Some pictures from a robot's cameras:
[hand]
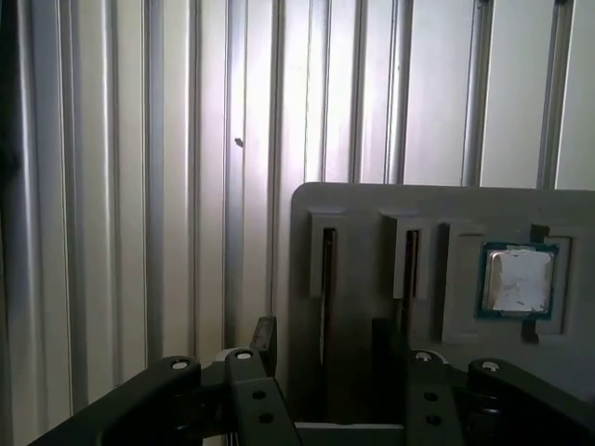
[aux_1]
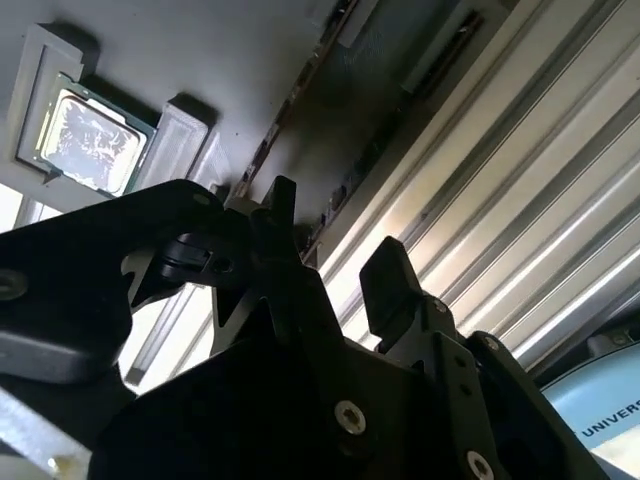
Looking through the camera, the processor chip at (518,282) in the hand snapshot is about 170 millimetres away.
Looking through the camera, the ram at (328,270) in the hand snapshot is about 162 millimetres away.
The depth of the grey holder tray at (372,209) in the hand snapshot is 176 millimetres.
